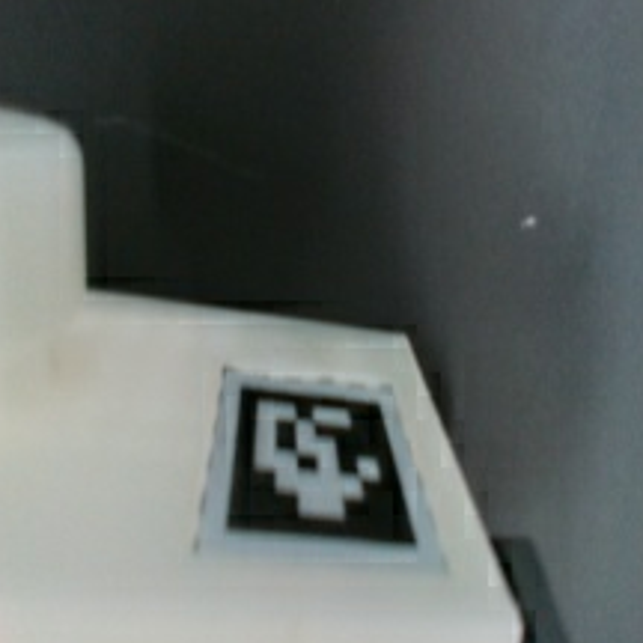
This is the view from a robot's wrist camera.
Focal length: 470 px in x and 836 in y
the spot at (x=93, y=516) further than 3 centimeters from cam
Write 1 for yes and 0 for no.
1
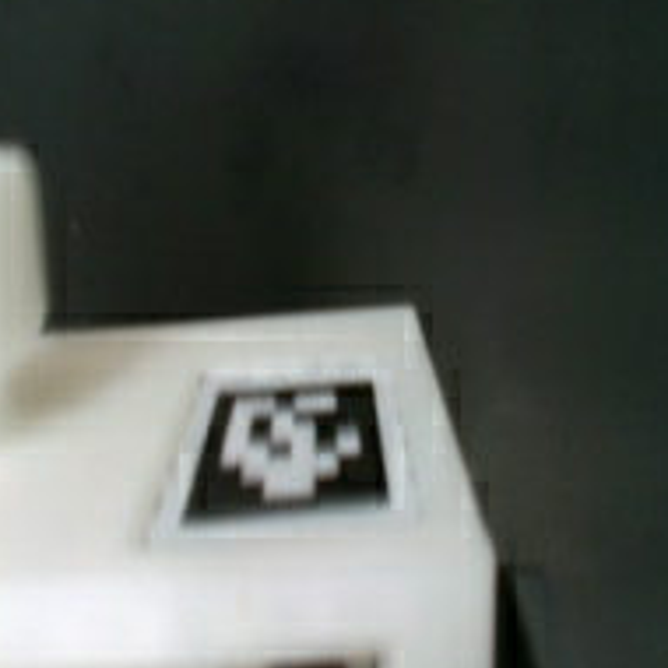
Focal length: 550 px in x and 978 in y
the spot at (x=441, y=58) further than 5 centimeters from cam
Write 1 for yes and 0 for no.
1
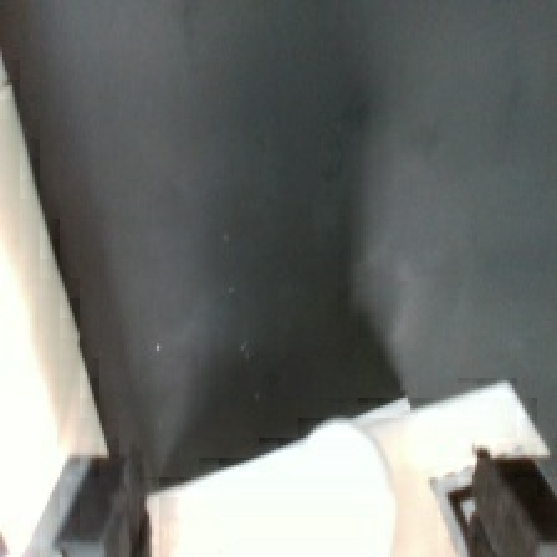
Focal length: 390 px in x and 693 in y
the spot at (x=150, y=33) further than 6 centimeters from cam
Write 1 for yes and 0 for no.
1
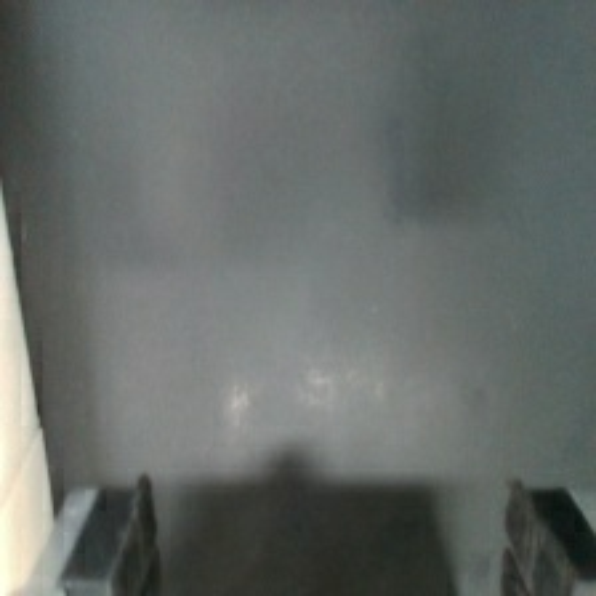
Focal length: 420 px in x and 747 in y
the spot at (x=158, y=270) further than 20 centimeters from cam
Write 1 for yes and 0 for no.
0
